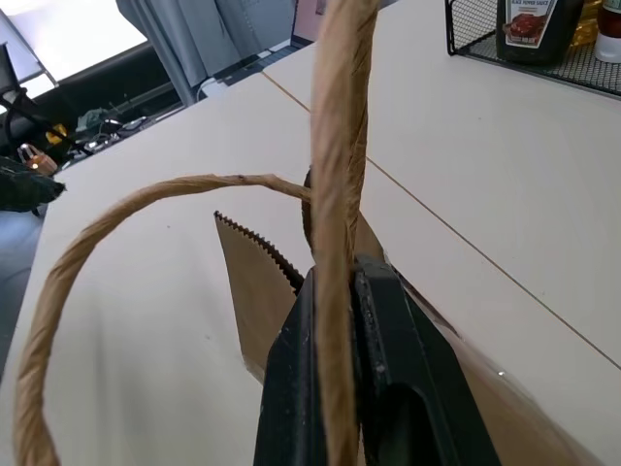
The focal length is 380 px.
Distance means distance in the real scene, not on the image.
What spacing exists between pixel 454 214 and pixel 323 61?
25.6cm

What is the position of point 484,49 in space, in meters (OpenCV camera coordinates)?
(0.210, -0.216, 0.445)

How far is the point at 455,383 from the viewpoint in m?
0.061

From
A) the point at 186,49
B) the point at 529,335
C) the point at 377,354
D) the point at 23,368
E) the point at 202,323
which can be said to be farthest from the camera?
the point at 186,49

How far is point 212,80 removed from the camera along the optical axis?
1.019 m

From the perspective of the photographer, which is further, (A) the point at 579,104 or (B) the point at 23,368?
(A) the point at 579,104

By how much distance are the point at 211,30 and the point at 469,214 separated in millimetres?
1072

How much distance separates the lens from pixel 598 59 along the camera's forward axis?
1.221ft

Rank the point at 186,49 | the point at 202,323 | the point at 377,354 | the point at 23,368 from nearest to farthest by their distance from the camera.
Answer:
the point at 377,354, the point at 23,368, the point at 202,323, the point at 186,49

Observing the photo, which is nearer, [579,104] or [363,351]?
[363,351]

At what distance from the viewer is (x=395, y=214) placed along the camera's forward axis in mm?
317

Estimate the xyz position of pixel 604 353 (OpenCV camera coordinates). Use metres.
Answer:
(0.161, 0.065, 0.203)

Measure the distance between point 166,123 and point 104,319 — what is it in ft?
1.212

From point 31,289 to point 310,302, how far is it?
17.36 inches

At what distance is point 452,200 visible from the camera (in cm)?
30.9

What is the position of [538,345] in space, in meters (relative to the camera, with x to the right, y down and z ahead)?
(0.132, 0.064, 0.216)

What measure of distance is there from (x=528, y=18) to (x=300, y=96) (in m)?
0.268

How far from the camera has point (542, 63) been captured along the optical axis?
38.8 centimetres

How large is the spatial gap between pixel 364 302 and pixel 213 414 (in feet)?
0.688

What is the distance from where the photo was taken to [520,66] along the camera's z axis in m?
0.401

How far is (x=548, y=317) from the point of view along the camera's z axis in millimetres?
225

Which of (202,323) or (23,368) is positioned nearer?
(23,368)

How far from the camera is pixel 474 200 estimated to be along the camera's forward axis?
0.302 meters
